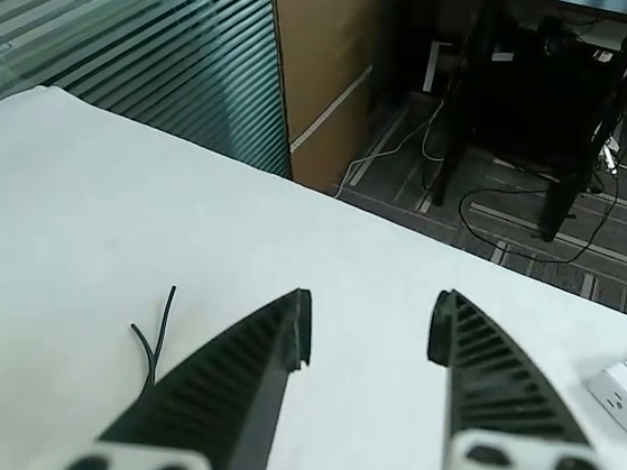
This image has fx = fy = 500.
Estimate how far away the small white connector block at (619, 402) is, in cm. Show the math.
Physical size ≈ 4.6 cm
Opposite edges: (614, 364), (624, 428)
Size in pixels = √((624 − 614)² + (428 − 364)²) = 65 px
Depth = focal length × physical size / size in pixels = 500 × 4.6 / 65 = 35.4 cm
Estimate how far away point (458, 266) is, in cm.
47.8
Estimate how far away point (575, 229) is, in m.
1.429
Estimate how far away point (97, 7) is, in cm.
73.6
